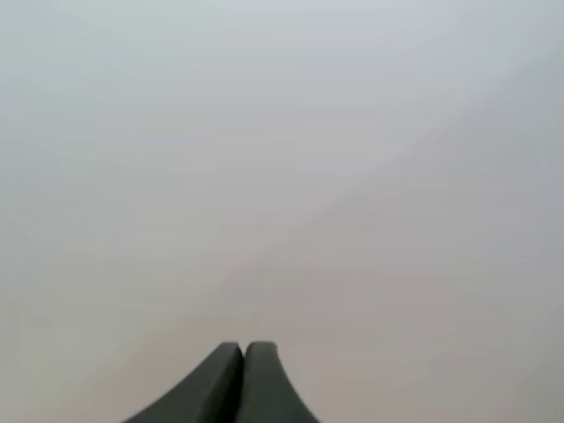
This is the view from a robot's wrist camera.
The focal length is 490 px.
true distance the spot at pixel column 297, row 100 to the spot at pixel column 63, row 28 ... 23.3 cm
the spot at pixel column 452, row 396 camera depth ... 50.2 cm
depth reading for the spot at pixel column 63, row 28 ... 47.2 cm
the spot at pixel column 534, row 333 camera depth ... 48.0 cm
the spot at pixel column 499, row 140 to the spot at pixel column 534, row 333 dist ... 20.3 cm
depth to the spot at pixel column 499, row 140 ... 45.2 cm
